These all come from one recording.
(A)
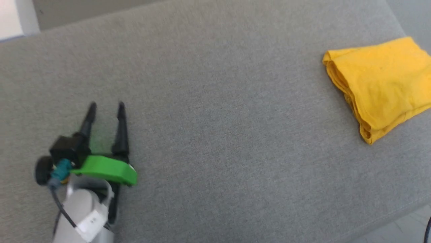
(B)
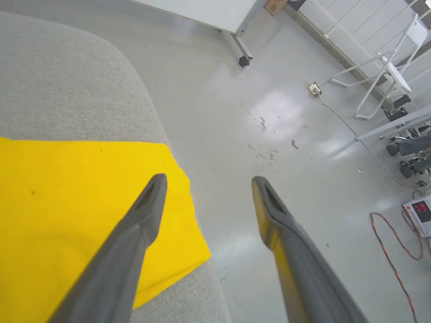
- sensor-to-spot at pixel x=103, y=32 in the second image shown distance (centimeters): 85.8
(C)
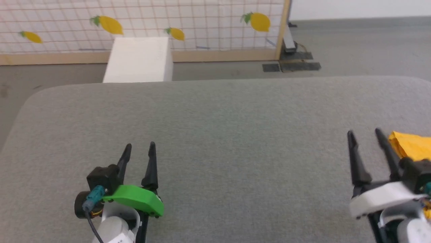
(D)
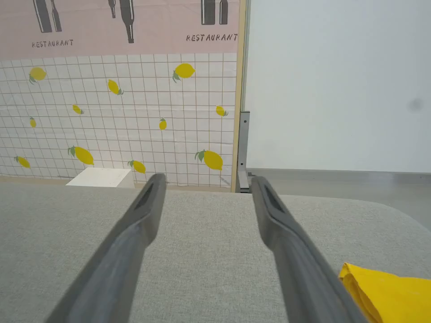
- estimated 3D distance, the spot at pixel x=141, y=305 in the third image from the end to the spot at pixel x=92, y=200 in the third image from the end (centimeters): 9.1
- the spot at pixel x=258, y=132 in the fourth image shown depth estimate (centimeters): 107.0
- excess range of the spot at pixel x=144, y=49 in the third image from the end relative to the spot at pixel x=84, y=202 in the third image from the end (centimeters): 77.4
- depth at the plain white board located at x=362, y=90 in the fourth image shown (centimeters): 96.7
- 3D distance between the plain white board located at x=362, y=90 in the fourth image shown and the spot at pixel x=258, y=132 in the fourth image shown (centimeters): 46.5
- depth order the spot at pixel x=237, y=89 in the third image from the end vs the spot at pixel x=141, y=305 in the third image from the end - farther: spot at pixel x=237, y=89 in the third image from the end
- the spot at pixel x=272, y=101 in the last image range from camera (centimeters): 100.4
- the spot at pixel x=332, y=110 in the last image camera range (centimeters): 100.9
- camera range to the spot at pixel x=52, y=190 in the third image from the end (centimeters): 16.6
